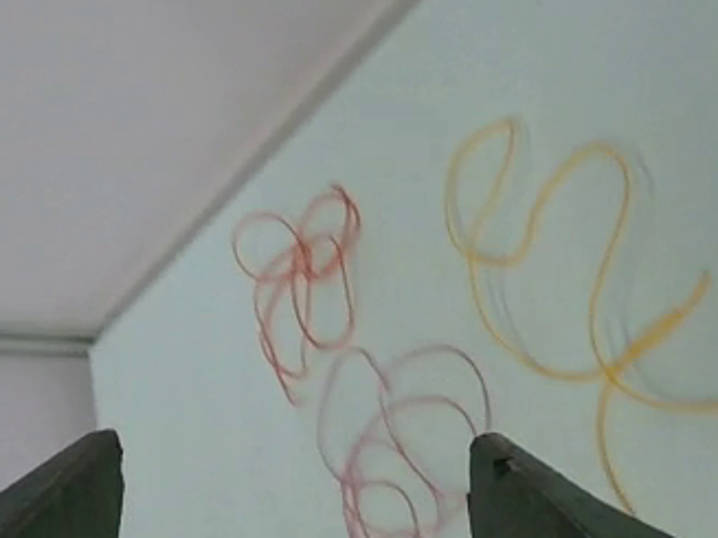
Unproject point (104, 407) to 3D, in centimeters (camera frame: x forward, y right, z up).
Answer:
(94.7, -28.9, -15.6)

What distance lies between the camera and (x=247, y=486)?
697 millimetres

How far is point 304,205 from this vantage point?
67.4cm

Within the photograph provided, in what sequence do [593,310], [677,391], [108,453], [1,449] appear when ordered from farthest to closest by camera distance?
[1,449] > [593,310] > [677,391] > [108,453]

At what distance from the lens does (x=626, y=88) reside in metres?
0.46

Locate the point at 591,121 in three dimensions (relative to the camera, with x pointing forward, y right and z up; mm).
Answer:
(469, 121, 76)

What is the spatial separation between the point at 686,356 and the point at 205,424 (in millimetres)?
467

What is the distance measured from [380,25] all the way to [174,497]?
1.526 ft

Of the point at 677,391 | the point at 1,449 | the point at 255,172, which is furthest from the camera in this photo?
the point at 1,449

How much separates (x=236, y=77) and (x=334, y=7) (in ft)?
0.31

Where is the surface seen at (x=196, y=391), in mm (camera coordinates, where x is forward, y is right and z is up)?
(778, -150, -113)

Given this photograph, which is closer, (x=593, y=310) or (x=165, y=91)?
(x=593, y=310)

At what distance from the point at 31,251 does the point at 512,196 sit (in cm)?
50.2

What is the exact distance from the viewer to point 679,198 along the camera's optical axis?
42.4cm

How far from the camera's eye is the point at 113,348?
0.94 m

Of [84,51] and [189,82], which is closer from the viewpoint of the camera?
[84,51]

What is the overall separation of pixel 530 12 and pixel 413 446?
0.882ft

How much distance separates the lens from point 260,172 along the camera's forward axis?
730 mm

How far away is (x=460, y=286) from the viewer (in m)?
0.53

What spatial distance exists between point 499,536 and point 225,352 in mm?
633

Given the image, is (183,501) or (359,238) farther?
(183,501)

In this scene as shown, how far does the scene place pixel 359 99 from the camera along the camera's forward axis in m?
0.63

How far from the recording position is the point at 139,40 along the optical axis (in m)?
0.59
